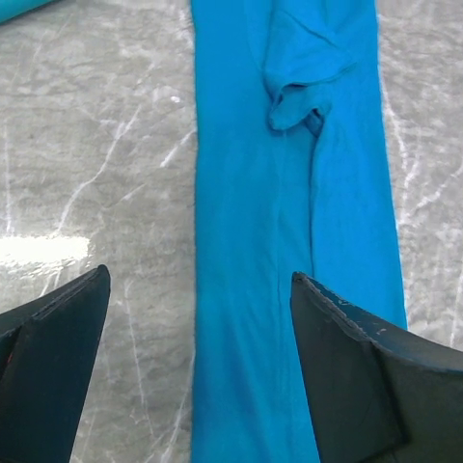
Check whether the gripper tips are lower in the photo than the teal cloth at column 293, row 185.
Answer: Yes.
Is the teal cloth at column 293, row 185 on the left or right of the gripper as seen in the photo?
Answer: Right.
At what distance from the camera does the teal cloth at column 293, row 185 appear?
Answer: ~14.6 inches.
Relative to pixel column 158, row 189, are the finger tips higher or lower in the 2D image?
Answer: Lower.
